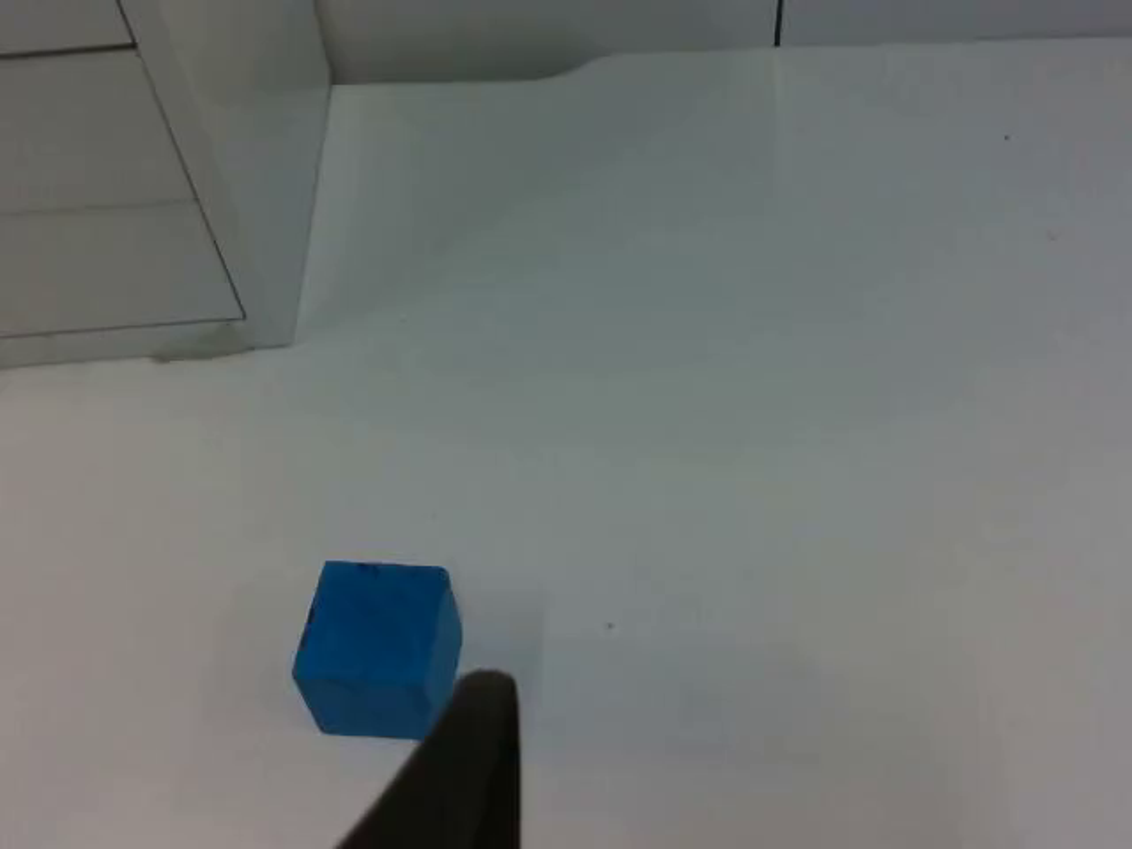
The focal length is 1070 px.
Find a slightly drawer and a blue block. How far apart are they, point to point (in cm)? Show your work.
Slightly drawer: at (84, 133), depth: about 46.1 cm
Blue block: at (379, 646), depth: about 39.7 cm
Gap across the image: about 24.7 cm
Depth gap = 46.1 - 39.7 = 6.4 cm
Straight-line distance = sqrt(gap across the image^2 + depth gap^2) = sqrt(24.7^2 + 6.4^2) = 25.5 cm
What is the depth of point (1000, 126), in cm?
66.1
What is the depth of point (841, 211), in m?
0.618
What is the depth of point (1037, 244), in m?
0.590
